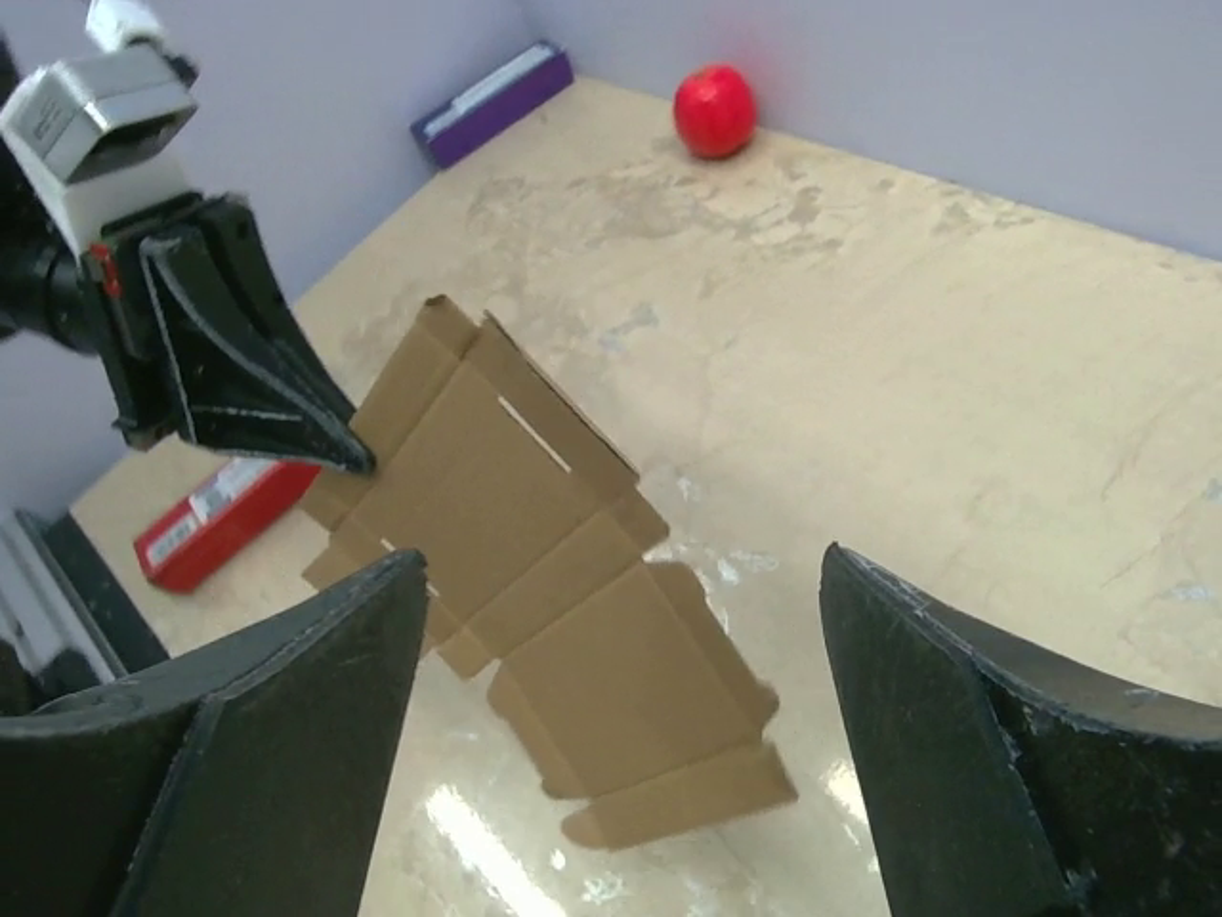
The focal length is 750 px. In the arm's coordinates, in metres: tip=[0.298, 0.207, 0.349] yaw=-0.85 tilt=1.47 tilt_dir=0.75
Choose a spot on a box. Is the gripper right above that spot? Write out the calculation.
Box: pixel (573, 554)
Where the gripper would land: (735, 763)
Gap right in the picture ≈ -0.055 m
Gap up in the picture ≈ 0.075 m
Picture right, in the arm's axes = (cos(yaw), sin(yaw)) = (cos(-0.85), sin(-0.85)) = (0.660, -0.751)
Picture up, in the arm's axes = (-sin(yaw), cos(yaw)) = (0.751, 0.660)
Move = gap right × picture right + gap up × picture up = -0.055 × (0.660, -0.751) + 0.075 × (0.751, 0.660) = (0.020, 0.091) m
Goal = tip + move = (0.298, 0.207) + (0.020, 0.091) = (0.318, 0.298) m
Distance to move = √(0.020² + 0.091²) = 0.093 m
Lined up (within 0.02 m)? 0.093 ≥ 0.02, so no
